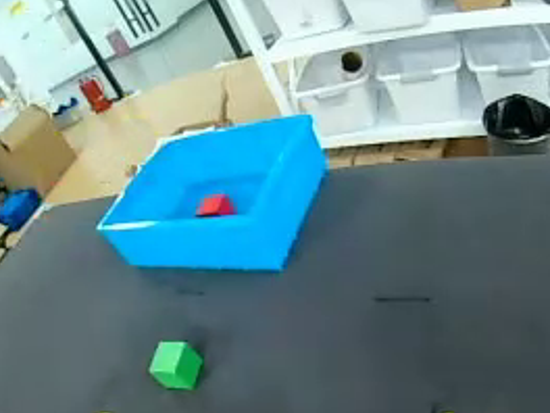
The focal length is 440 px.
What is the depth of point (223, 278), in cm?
44.1
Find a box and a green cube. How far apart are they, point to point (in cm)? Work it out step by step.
Box: at (261, 238), depth ≈ 38.7 cm
Green cube: at (178, 368), depth ≈ 34.7 cm
Offset across the image ≈ 12.6 cm
Depth offset = 38.7 − 34.7 = 4.0 cm
Distance = √(offset across the image² + depth offset²) = √(12.6² + 4.0²) = 13.2 cm
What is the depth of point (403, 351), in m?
0.31
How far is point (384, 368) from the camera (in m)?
0.31
